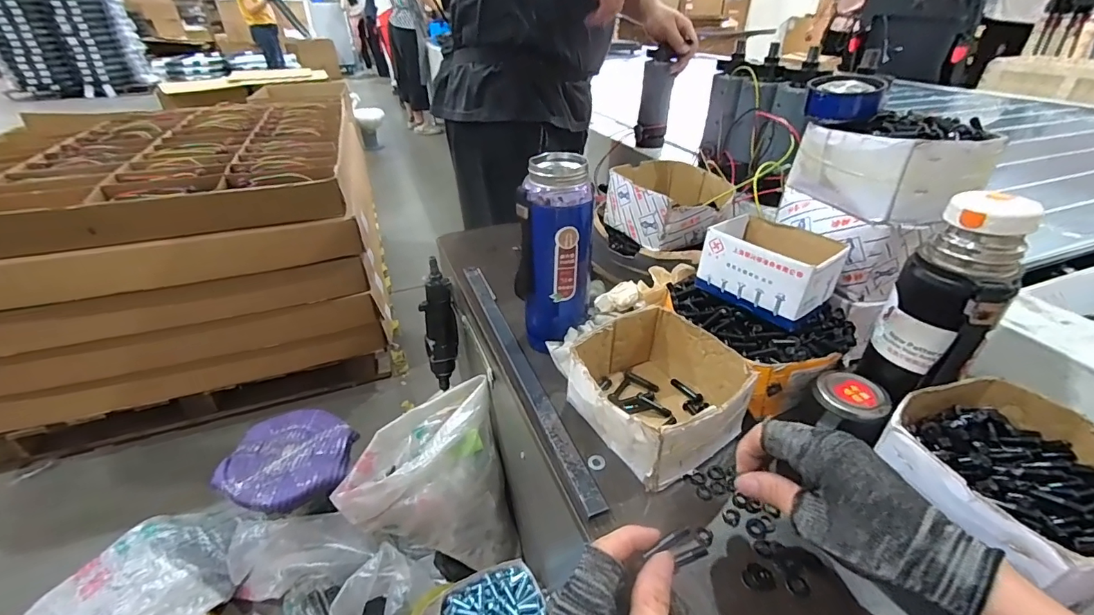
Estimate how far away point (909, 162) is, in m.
0.442
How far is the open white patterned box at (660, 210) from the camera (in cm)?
69.5
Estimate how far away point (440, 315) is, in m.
0.730
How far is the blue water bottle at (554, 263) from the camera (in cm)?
52.1
